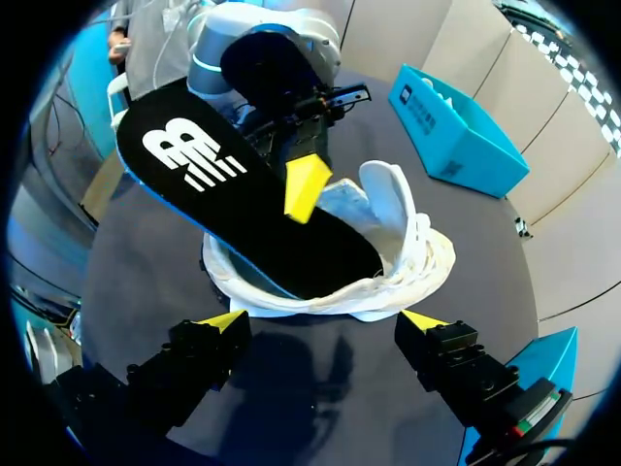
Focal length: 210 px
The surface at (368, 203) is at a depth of 0.170 meters.
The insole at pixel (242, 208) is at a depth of 0.098 meters.
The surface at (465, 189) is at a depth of 0.383 meters.
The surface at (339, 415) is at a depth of 0.171 meters.
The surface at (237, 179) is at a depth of 0.093 meters.
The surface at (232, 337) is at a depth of 0.080 meters.
